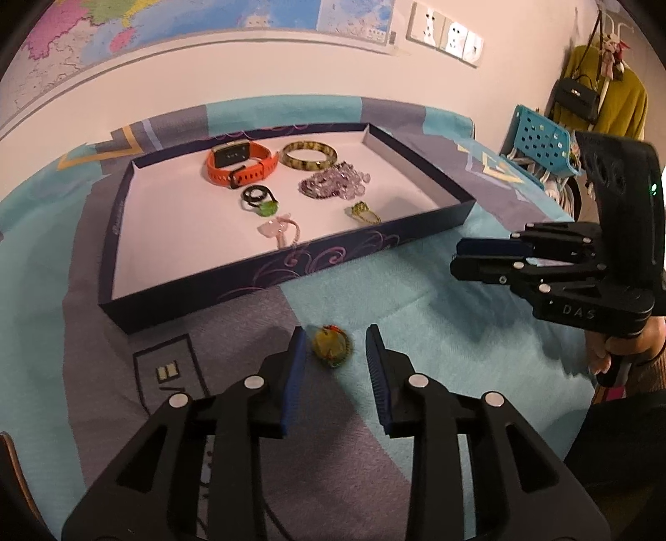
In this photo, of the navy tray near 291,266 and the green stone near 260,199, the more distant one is the green stone.
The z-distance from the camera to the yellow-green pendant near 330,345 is 12.4 centimetres.
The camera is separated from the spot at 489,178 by 33.2 centimetres.
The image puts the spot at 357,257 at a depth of 17.8 centimetres.
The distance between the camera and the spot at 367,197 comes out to 23.2 centimetres.
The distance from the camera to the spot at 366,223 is 20.5 centimetres.
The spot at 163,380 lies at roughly 10.3 centimetres from the camera.
